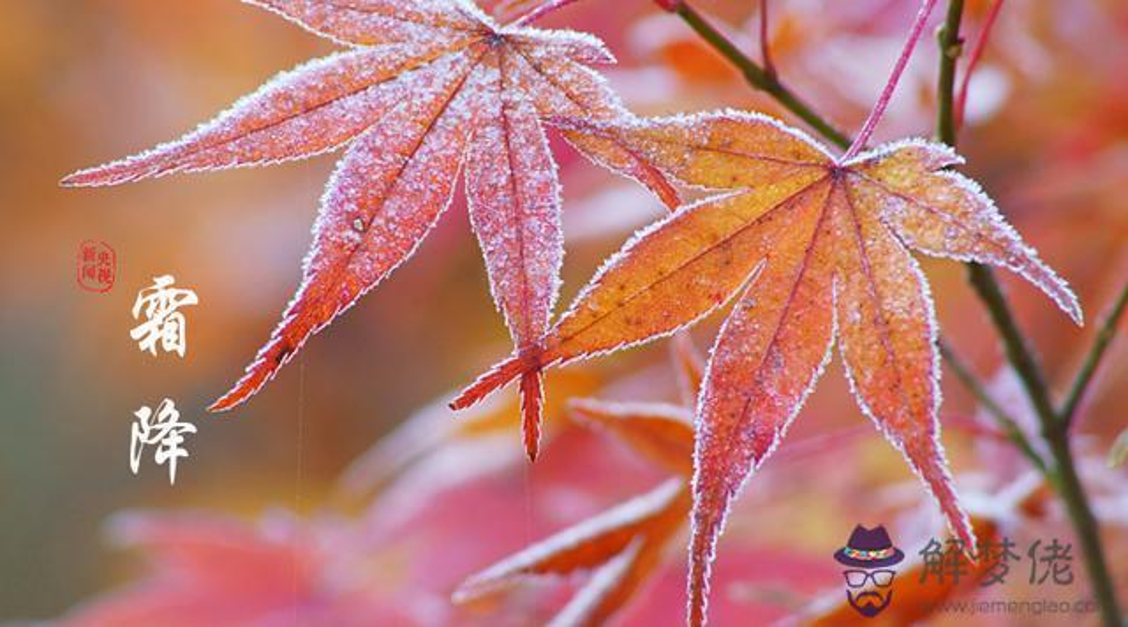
What's the range from the camera to the thin twig seen at (991, 405)?
Answer:
about 209 mm
